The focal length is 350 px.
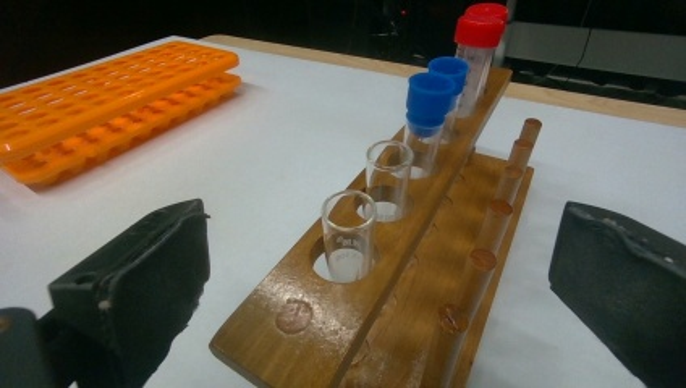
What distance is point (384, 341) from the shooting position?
0.165 metres

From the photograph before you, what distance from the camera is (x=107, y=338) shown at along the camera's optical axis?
5.6 centimetres

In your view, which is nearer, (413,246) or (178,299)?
(178,299)

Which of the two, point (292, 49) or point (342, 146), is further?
point (292, 49)

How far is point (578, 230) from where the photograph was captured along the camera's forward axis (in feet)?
0.246

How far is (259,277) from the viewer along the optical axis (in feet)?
0.704

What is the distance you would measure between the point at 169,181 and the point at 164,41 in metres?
0.462

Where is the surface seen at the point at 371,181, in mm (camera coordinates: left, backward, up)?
(-10, -119, 4)

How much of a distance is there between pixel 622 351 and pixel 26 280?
297 mm

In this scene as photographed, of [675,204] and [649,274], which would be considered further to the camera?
[675,204]

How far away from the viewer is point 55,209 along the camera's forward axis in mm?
275

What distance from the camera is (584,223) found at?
7.3 centimetres

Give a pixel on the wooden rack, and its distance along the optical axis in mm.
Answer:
(381, 298), 105 mm

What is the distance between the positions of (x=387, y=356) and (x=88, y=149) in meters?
0.305

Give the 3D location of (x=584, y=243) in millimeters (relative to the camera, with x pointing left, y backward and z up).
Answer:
(-51, -74, -10)

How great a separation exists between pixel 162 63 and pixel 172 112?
7.8 cm

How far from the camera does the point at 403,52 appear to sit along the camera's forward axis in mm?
2037

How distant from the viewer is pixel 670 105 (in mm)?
1618
